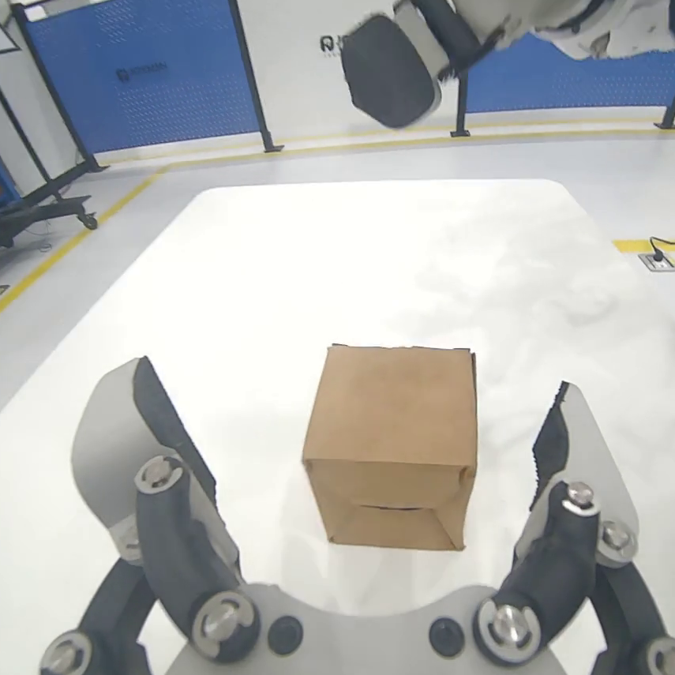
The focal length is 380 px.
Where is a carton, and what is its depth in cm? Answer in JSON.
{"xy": [394, 428], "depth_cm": 16.9}
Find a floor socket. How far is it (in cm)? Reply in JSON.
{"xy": [663, 263], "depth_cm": 143.9}
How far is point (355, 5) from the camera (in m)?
2.228
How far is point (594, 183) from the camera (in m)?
2.008
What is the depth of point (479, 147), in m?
2.570
